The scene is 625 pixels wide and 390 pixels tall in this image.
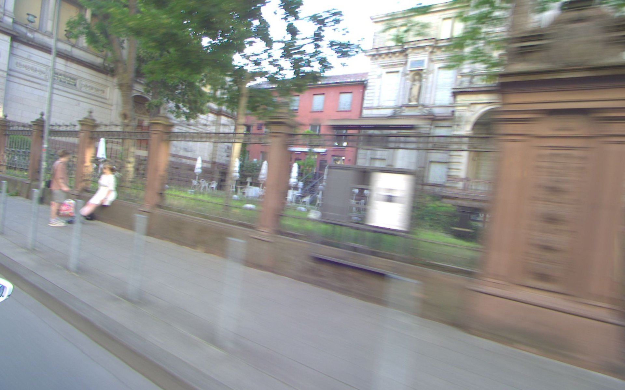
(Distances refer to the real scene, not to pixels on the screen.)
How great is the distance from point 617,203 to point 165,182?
752cm

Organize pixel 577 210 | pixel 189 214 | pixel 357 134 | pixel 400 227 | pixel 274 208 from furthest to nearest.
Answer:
pixel 189 214, pixel 274 208, pixel 357 134, pixel 400 227, pixel 577 210

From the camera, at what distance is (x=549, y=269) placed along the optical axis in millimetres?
3395

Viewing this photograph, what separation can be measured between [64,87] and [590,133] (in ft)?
90.6

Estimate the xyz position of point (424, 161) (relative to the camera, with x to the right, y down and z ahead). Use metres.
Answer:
(1.57, -0.58, 4.52)

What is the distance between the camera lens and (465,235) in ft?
12.5

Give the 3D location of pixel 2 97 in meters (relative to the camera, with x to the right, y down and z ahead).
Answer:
(-18.05, -5.96, 18.63)

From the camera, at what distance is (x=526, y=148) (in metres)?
3.55

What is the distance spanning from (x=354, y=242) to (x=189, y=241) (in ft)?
10.9

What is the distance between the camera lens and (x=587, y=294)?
323 cm

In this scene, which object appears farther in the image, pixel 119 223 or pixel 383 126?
pixel 119 223

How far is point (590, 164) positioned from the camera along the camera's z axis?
3289mm

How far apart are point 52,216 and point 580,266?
363 inches

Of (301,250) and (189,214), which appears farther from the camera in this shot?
(189,214)

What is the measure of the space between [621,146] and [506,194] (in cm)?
105

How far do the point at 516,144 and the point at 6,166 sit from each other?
16.7 meters

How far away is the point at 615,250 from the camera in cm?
311

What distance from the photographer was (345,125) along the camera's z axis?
460cm

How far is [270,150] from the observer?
5.41 m

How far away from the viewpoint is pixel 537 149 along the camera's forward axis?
11.6 feet

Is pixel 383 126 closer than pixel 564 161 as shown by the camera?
No

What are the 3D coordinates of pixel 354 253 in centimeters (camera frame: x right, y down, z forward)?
(57, 69, 460)

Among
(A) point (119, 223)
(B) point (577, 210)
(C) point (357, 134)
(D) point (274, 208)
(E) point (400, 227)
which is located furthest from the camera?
(A) point (119, 223)
